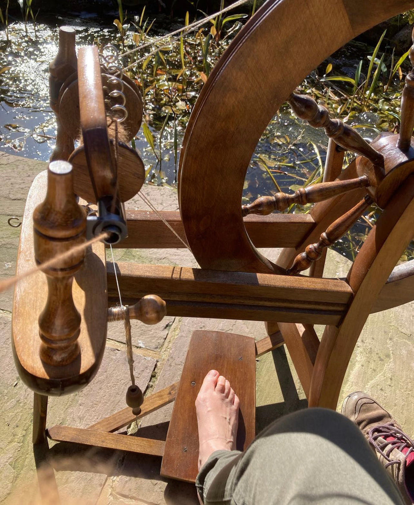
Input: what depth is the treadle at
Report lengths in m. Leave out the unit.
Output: 1.31
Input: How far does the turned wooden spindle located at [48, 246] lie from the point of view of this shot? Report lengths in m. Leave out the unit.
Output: 0.75
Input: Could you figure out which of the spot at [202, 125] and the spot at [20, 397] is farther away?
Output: spot at [20, 397]
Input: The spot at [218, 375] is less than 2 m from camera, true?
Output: Yes.
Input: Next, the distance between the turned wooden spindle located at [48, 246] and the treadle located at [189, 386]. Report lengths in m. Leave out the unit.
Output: 0.63
